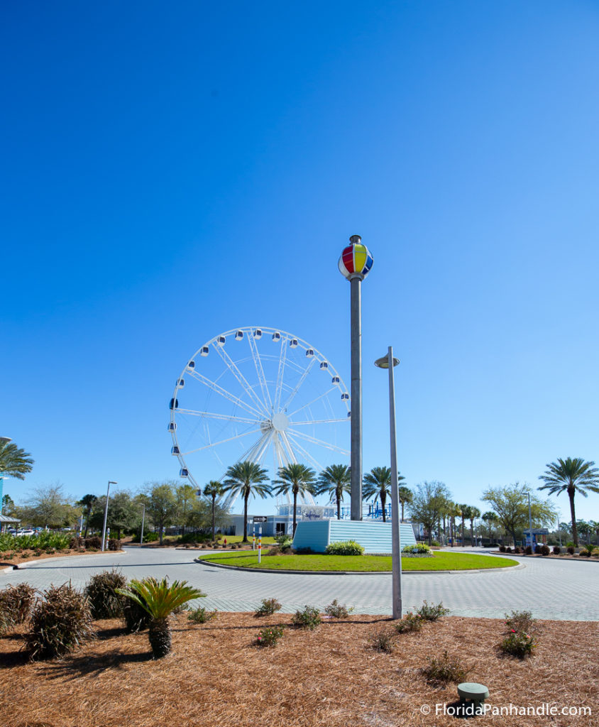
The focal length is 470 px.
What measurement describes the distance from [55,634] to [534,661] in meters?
6.90

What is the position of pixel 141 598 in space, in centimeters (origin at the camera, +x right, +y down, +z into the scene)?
(-281, 418, 837)

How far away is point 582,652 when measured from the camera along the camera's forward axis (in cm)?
695

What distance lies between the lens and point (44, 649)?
6.86m

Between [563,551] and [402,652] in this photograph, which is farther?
[563,551]

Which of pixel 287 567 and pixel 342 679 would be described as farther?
pixel 287 567

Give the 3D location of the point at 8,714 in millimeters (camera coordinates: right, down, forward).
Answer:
(-3102, 3746, 5016)

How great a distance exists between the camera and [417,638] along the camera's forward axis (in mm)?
7770

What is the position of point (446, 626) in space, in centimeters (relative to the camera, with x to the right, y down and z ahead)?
(273, 487, 871)

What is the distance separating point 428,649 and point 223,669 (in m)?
3.10

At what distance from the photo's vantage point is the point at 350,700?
531 centimetres

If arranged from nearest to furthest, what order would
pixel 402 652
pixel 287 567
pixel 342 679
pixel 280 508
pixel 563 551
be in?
pixel 342 679
pixel 402 652
pixel 287 567
pixel 563 551
pixel 280 508

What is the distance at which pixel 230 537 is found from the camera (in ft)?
230

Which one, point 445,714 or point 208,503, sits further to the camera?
point 208,503

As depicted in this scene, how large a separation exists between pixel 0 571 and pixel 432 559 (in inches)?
895

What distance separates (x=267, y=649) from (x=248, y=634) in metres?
1.10

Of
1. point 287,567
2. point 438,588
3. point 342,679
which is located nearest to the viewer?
point 342,679

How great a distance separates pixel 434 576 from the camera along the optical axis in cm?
2044

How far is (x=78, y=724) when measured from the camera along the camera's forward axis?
4.82 m

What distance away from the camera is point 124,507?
6316 centimetres

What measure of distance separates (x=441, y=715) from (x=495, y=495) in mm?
71449

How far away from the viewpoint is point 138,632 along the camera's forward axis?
808cm

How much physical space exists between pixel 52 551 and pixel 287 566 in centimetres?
2044
